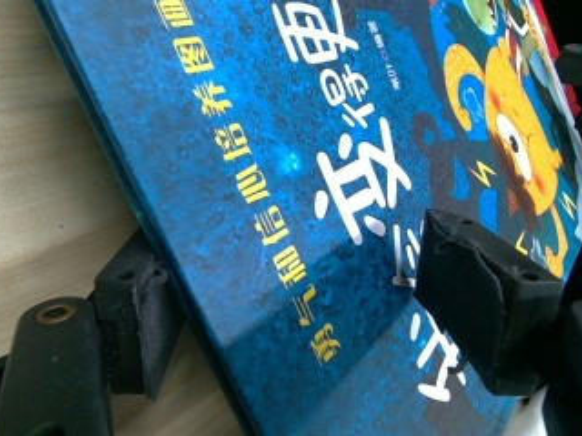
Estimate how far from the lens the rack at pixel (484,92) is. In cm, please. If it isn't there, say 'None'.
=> None
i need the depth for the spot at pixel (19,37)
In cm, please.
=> 9.3 centimetres
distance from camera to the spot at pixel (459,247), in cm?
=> 8.4 centimetres
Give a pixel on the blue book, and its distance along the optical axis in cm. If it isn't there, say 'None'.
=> (280,164), 8.6 centimetres
